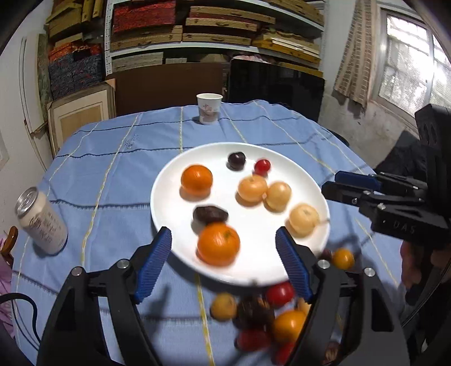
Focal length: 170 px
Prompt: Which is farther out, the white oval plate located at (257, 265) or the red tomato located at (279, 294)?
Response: the white oval plate

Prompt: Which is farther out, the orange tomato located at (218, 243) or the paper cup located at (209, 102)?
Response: the paper cup

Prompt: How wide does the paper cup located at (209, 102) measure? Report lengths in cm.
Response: approx. 6.0 cm

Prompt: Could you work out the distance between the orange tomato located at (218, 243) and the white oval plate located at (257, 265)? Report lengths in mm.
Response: approx. 62 mm

